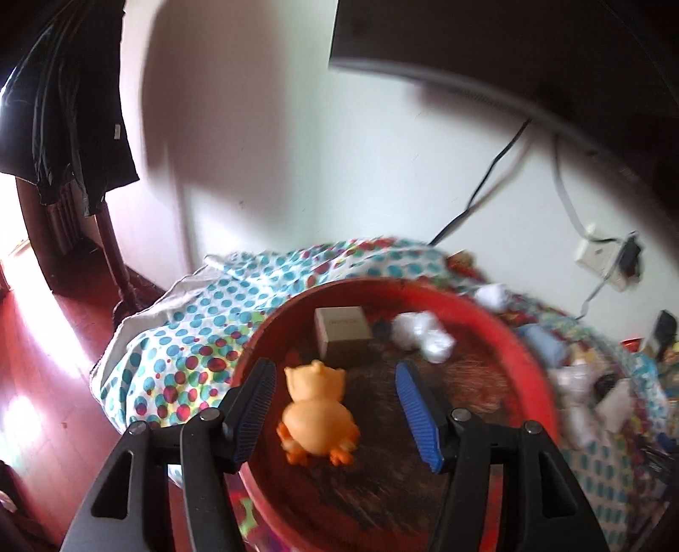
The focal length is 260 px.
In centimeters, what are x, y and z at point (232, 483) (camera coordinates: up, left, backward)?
(-14.7, 7.9, -15.1)

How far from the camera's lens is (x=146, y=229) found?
0.853 meters

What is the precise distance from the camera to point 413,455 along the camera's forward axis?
0.189 meters

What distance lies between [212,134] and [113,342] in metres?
0.527

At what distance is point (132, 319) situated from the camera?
16.13 inches

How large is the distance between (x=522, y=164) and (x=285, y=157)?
1.500 ft

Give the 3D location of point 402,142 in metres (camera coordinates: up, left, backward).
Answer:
(0.262, -0.116, -0.387)

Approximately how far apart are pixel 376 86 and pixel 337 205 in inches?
9.85

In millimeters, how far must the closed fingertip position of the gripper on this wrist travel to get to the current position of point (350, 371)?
134

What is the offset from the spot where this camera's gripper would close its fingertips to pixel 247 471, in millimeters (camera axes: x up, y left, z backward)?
(-80, 56, -2)

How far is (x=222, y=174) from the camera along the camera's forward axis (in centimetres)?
56.8

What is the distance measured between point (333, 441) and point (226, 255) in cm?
61.0

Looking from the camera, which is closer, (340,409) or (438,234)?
(340,409)

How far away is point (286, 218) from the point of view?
0.569 m

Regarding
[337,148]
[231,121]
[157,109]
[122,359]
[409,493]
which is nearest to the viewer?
[409,493]

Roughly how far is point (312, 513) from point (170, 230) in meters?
0.940

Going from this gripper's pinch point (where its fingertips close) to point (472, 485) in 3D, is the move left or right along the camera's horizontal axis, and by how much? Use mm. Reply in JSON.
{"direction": "right", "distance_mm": 33}

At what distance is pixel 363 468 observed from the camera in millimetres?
178

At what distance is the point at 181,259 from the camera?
0.835 m

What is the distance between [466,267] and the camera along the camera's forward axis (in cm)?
43.4

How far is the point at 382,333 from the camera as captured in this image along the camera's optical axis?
0.305m

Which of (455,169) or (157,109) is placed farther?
(157,109)

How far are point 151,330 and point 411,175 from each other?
0.548 m

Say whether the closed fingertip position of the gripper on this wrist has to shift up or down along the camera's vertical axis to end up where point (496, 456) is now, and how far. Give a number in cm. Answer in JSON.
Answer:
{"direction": "down", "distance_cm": 1.7}

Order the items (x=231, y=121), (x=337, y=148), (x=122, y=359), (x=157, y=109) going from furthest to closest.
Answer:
(x=157, y=109) > (x=231, y=121) > (x=337, y=148) > (x=122, y=359)

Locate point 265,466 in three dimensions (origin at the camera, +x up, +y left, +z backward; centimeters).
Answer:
(-13.4, 5.4, -16.5)

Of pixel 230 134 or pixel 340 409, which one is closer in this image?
pixel 340 409
